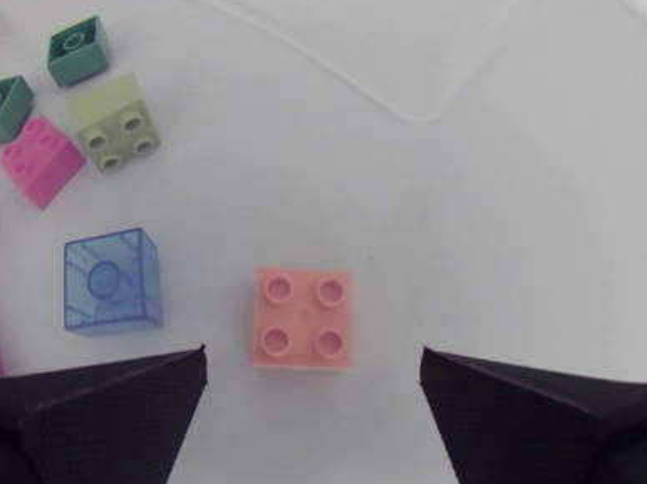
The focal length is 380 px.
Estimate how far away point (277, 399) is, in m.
0.125
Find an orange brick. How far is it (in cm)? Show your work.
Pixel: (302, 319)
Edge pixels: (254, 316), (351, 322)
Span in pixels = sqrt((351 - 254)^2 + (322 - 316)^2) = 97 px
Actual span ≈ 3.0 cm
Depth = focal length * actual span / span in pixels = 380 * 3.0 / 97 = 11.8 cm
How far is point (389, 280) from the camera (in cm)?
14.2
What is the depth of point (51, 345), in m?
0.122
